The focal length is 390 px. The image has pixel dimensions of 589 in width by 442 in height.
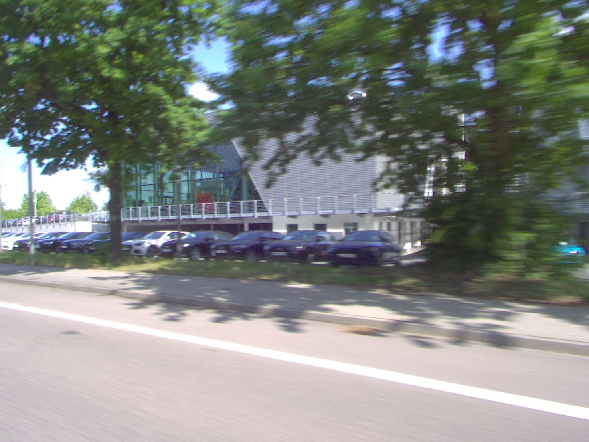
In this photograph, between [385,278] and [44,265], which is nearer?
[385,278]

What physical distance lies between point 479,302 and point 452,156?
13.6 feet

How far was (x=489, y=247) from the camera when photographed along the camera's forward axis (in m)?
8.57

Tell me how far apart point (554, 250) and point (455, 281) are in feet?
8.37

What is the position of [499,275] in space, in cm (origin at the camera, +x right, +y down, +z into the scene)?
(417, 107, 837)

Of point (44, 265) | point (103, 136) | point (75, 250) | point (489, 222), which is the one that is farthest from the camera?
point (75, 250)

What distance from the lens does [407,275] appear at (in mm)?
9478

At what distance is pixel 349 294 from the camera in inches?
325

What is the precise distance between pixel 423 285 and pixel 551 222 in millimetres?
3312

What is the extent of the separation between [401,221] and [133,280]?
29.6 m

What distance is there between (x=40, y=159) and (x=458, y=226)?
1459 cm

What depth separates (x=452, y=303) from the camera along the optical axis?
7.36 m

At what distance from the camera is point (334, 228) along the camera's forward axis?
99.8 ft

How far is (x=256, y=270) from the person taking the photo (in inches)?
446

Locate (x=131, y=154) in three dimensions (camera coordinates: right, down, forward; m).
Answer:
(-5.86, -2.28, 13.63)

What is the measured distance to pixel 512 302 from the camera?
742 cm

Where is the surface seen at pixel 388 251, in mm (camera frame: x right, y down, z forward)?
(3249, 1031, 13982)

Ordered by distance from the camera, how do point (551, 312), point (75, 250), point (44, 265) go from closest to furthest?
1. point (551, 312)
2. point (44, 265)
3. point (75, 250)

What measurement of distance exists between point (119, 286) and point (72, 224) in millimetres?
42519

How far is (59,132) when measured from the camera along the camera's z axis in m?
14.7

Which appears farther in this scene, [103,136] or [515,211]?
[103,136]

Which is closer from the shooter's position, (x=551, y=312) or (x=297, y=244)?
(x=551, y=312)

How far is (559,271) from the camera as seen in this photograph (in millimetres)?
8206
